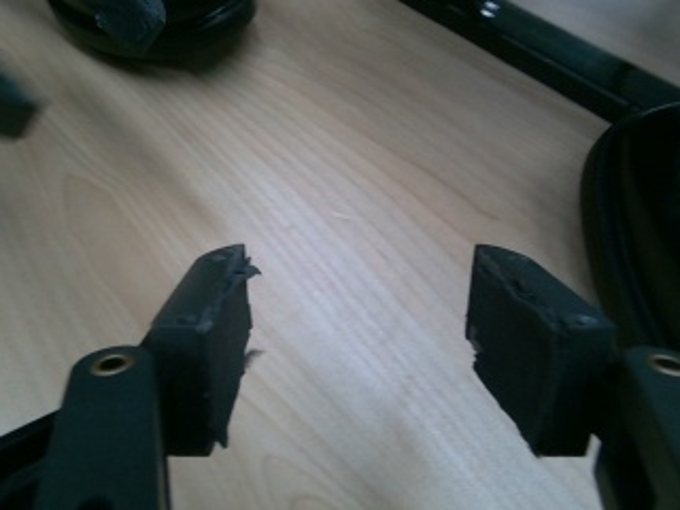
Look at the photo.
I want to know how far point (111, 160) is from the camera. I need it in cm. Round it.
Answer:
roughly 22 centimeters
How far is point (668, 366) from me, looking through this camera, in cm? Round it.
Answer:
roughly 7 centimeters
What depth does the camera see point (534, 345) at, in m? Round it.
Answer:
roughly 0.07 meters
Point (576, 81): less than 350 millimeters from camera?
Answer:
yes
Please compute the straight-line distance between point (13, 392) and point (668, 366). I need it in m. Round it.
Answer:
roughly 0.19 meters
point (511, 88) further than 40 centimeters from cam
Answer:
no
